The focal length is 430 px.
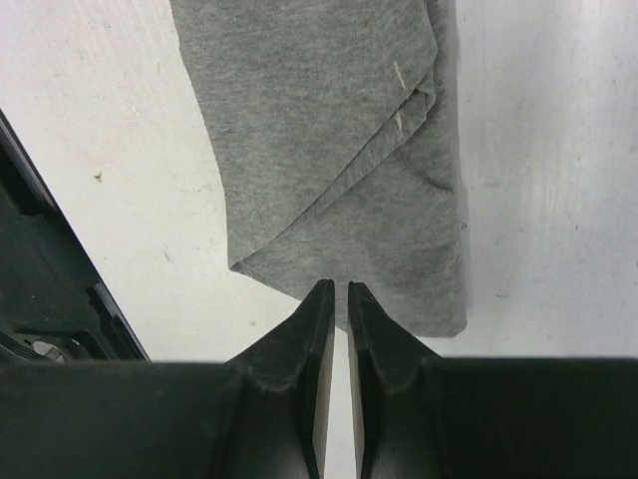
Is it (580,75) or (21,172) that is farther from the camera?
(21,172)

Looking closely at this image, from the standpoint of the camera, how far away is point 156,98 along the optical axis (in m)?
0.178

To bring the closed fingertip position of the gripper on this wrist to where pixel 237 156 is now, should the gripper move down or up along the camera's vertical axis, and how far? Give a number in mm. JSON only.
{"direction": "up", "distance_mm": 52}

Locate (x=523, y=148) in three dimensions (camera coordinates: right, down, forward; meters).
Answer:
(0.069, -0.031, 0.140)

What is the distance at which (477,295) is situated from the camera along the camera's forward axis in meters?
0.181

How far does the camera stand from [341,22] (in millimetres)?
136

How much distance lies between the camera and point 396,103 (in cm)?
14.5

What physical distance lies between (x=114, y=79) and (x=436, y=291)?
0.158 m

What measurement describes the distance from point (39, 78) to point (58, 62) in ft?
0.051

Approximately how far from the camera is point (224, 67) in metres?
0.161

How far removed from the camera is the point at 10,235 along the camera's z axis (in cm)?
26.8

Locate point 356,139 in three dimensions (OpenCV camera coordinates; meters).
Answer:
(0.014, -0.037, 0.159)

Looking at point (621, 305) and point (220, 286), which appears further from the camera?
point (220, 286)

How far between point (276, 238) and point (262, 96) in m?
0.066

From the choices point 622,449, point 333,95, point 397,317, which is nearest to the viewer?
point 622,449

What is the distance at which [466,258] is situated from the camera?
0.172 m

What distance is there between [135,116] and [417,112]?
11.8 centimetres

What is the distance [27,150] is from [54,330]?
15.9 cm

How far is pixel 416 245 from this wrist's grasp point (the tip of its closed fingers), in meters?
0.041

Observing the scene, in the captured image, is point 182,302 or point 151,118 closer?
point 151,118

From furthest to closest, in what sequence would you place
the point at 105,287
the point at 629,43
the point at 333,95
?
the point at 105,287 → the point at 333,95 → the point at 629,43

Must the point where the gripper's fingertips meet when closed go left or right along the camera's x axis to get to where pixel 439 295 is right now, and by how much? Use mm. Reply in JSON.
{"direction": "right", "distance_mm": 44}

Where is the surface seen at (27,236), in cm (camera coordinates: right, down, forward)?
(-17.1, -0.2, 26.4)

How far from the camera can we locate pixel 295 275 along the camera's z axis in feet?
0.691

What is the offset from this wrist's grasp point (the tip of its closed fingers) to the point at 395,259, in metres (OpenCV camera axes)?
(0.025, -0.009, 0.031)

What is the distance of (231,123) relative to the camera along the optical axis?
0.171 metres

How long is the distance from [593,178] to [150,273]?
0.710 ft
